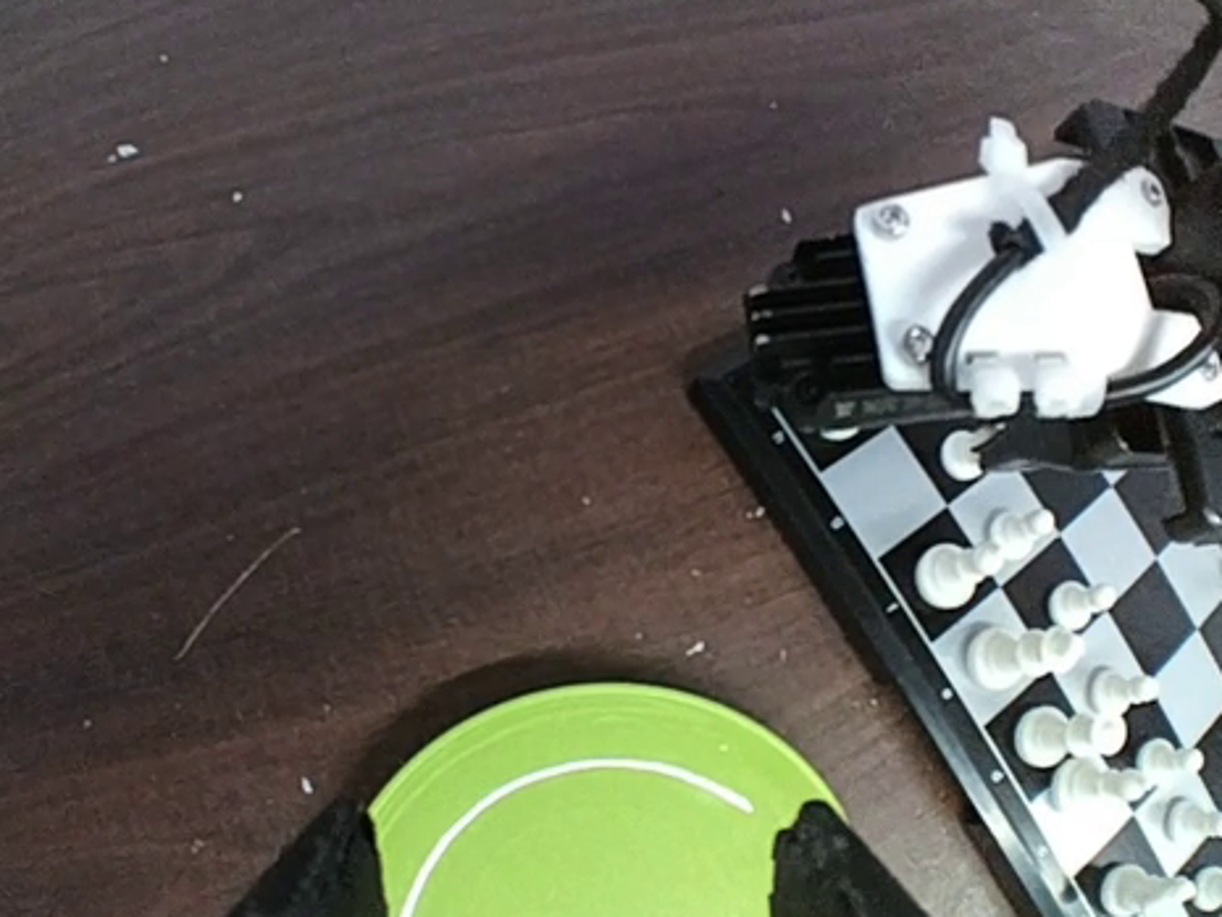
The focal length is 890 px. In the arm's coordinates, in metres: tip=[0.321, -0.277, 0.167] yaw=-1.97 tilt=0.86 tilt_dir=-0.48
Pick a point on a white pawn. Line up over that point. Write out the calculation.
White pawn: pixel (1052, 737)
Going straight down, the gripper lands at: (529, 799)
Gap right in the picture ≈ 0.161 m
Gap up in the picture ≈ 0.008 m
Picture right, in the arm's axes = (cos(yaw), sin(yaw)) = (cos(-1.97), sin(-1.97)) = (-0.389, -0.921)
Picture up, in the arm's axes = (-sin(yaw), cos(yaw)) = (0.921, -0.389)
Move = gap right × picture right + gap up × picture up = 0.161 × (-0.389, -0.921) + 0.008 × (0.921, -0.389) = (-0.055, -0.151) m
Target = tip + move = (0.321, -0.277) + (-0.055, -0.151) = (0.266, -0.428) m
Distance to move = √((-0.055)² + (-0.151)²) = 0.161 m
Lined up before moving (within 0.02 m)? 0.161 ≥ 0.02, so no
